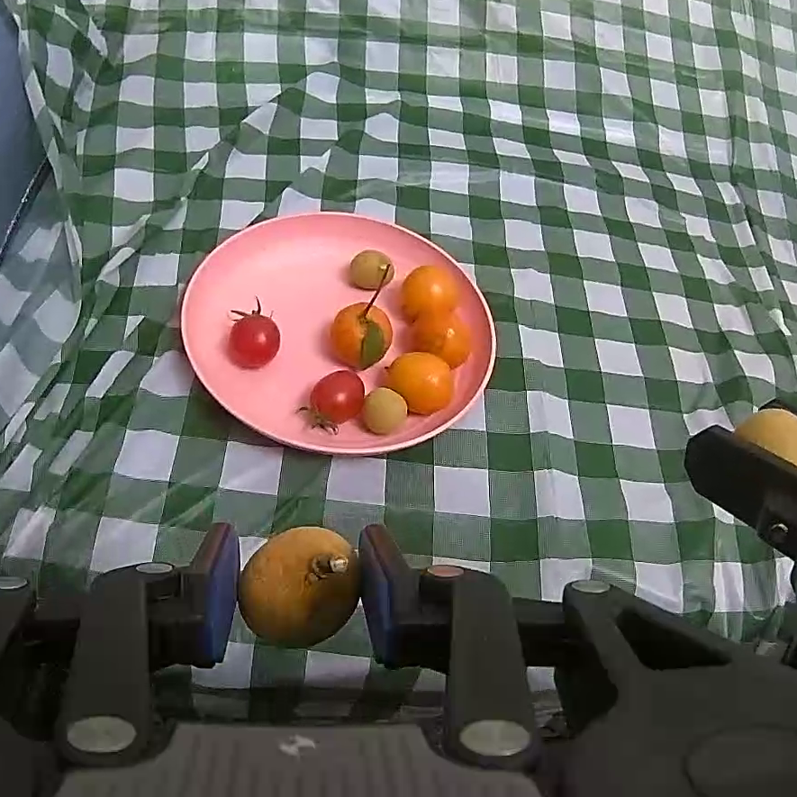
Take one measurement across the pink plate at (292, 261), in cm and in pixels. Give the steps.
Real span ≈ 19.7 cm
Edge pixels: (181, 334), (494, 334)
Span in the image = 494 - 181 = 313 px
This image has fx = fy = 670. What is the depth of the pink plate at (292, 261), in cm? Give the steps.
Depth = focal length × real span / span in the image = 670 × 19.7 / 313 = 42.2 cm
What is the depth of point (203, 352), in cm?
40.5
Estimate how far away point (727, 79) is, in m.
0.574
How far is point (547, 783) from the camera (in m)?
0.052
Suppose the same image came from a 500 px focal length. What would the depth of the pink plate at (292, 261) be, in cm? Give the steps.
Depth = focal length × real span / span in the image = 500 × 19.7 / 313 = 31.5 cm
